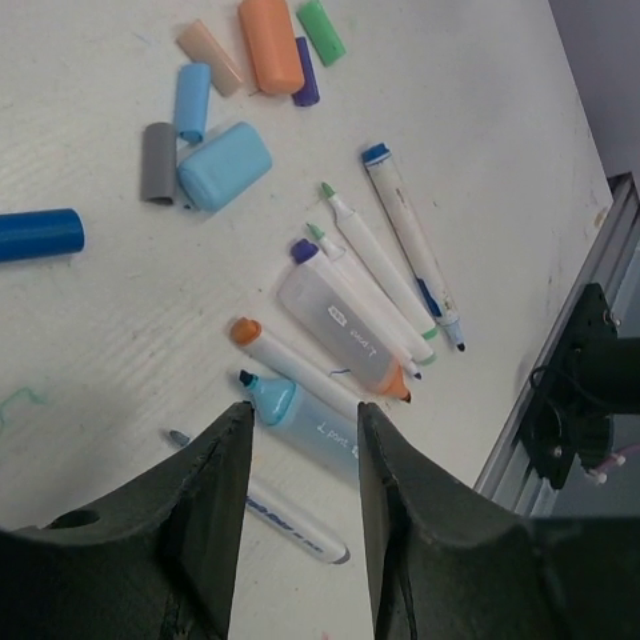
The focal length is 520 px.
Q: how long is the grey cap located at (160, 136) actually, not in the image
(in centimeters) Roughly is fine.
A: 3 cm
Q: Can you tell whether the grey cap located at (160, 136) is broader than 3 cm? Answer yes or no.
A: no
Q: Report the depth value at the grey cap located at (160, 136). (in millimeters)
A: 200 mm
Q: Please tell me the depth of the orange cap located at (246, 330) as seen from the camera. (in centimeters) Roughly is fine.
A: 22 cm
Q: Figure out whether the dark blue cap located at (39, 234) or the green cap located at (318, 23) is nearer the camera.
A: the dark blue cap
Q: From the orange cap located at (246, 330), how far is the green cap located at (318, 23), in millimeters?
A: 164 mm
